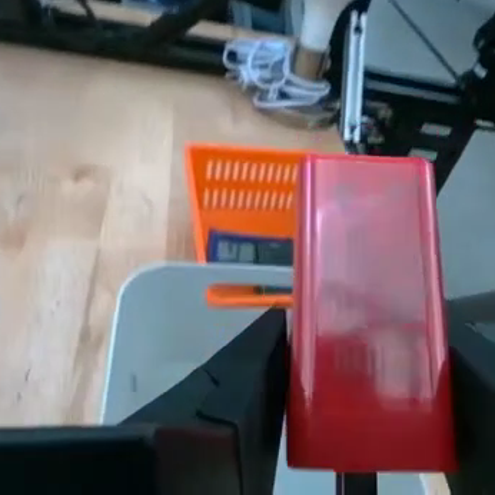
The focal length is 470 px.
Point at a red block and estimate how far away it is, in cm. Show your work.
Location: (371, 368)
Opposite edges: (295, 314), (442, 314)
Size in the image = 442 - 295 = 147 px
Physical size ≈ 2.7 cm
Depth = focal length × physical size / size in the image = 470 × 2.7 / 147 = 8.6 cm
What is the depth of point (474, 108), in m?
0.658
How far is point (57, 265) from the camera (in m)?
0.308
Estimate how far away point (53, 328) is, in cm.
27.6
